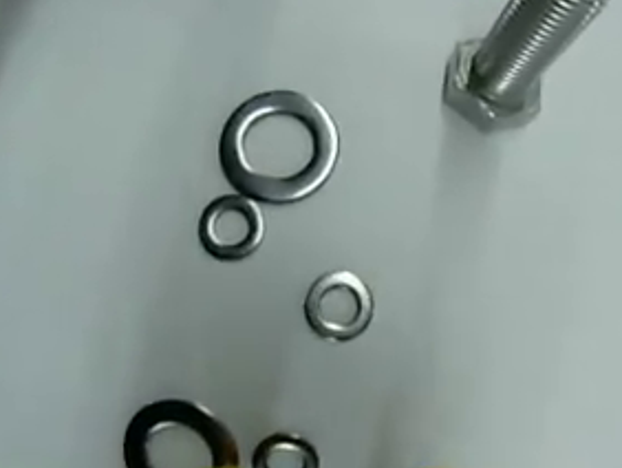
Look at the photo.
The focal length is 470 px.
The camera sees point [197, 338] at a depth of 13 cm.
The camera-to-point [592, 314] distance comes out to 13 cm.
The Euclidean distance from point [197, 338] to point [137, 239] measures 4 cm.
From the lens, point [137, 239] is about 14 cm away.
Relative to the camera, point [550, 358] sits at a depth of 13 cm.
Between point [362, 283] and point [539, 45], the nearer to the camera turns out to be point [539, 45].
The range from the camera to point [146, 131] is 14 cm.
